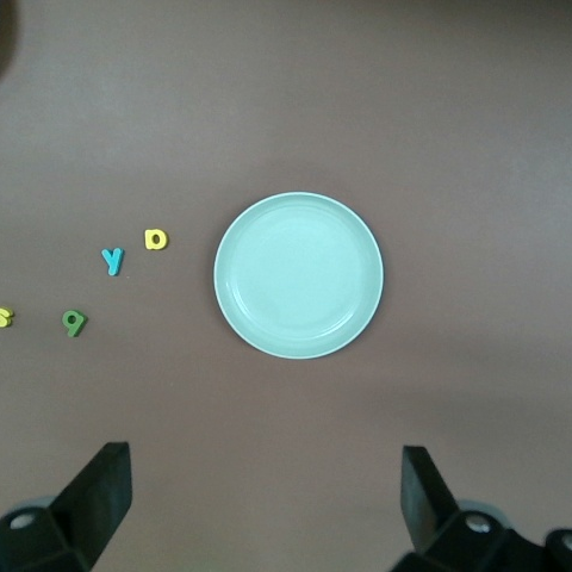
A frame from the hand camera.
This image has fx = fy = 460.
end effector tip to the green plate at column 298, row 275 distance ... 40.5 cm
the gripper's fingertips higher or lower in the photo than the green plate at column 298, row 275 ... lower
